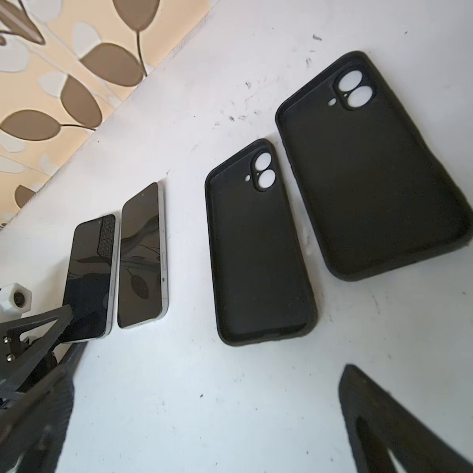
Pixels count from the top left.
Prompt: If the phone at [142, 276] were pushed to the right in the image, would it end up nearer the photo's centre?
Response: Yes

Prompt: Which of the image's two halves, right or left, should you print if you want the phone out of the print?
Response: Right

